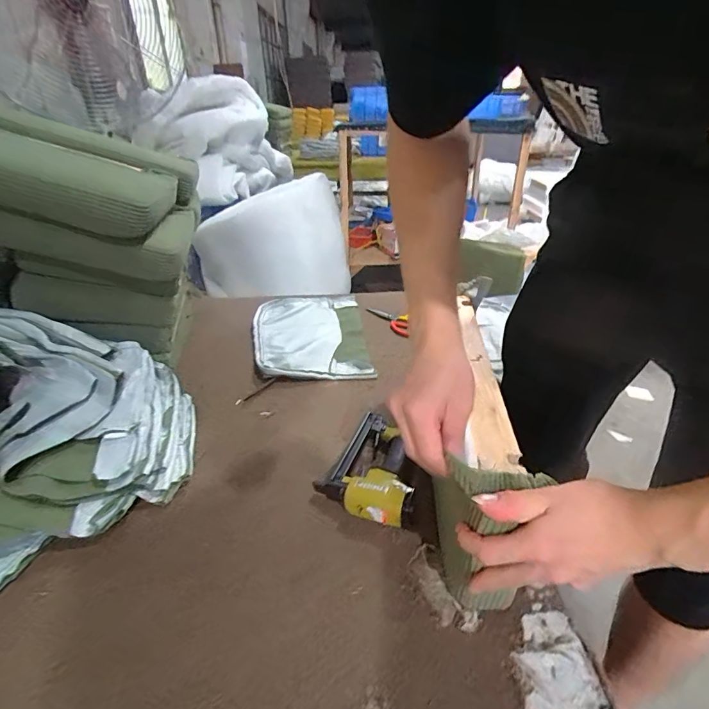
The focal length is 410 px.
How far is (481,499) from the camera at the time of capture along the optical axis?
1.082ft

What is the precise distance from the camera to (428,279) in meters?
0.389

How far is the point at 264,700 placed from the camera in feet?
1.251

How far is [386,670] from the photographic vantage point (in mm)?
399

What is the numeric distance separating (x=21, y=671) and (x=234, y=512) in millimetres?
246

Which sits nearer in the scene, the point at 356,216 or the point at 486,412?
the point at 486,412

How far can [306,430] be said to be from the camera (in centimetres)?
71.7

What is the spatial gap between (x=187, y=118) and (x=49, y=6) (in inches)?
20.08

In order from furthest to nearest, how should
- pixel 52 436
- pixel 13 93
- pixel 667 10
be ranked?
pixel 13 93
pixel 52 436
pixel 667 10

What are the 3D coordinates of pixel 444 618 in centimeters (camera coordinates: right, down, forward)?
(9.6, 28.2, 44.0)

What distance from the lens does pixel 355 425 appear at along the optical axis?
70.9cm

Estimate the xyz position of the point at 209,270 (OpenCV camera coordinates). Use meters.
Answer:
(-0.536, -0.310, 1.526)

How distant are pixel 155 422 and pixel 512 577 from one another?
52.1 centimetres

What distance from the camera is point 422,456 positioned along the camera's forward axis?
1.208 ft

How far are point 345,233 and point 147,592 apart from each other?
1588mm

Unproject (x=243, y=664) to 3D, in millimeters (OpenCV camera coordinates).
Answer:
(-110, 307, 408)

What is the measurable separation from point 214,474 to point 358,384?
314 millimetres

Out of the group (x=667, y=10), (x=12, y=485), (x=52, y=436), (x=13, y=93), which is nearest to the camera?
(x=667, y=10)

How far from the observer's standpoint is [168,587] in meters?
0.477

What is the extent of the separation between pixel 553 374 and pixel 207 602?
501 millimetres

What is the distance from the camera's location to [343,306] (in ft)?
3.707

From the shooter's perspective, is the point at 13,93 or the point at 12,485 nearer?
the point at 12,485
